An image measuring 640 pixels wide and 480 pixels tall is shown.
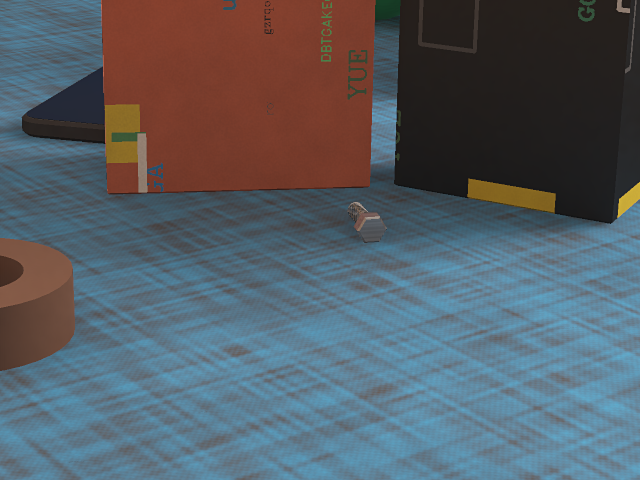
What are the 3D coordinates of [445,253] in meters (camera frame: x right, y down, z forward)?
(0.043, 0.005, 0.543)

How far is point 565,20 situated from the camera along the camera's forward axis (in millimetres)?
560

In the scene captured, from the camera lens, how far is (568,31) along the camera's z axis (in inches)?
22.07

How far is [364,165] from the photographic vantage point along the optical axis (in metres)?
0.61

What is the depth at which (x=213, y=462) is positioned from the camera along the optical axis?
1.309ft

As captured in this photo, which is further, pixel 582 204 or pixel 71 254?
pixel 582 204

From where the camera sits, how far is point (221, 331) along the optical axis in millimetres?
477

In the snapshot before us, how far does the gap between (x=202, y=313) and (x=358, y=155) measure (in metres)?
0.14

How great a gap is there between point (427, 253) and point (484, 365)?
92 mm

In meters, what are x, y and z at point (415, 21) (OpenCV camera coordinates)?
(0.035, -0.081, 0.588)

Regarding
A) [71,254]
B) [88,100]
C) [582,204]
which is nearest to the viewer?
[71,254]

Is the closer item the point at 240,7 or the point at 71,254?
the point at 71,254

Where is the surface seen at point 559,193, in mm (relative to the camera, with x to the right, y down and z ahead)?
(87, -17, 580)

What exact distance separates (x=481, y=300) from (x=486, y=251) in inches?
1.78

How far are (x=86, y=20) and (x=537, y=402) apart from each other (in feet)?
1.69

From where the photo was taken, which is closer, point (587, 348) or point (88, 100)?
point (587, 348)

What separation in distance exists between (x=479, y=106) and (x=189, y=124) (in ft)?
0.35

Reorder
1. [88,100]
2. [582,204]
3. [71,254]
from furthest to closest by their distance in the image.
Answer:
[88,100] → [582,204] → [71,254]

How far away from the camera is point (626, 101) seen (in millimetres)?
563

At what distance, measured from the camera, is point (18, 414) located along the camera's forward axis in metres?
0.42

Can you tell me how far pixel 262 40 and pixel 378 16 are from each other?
310 mm

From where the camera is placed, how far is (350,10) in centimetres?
58.5

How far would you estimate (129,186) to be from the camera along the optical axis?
59.6 centimetres
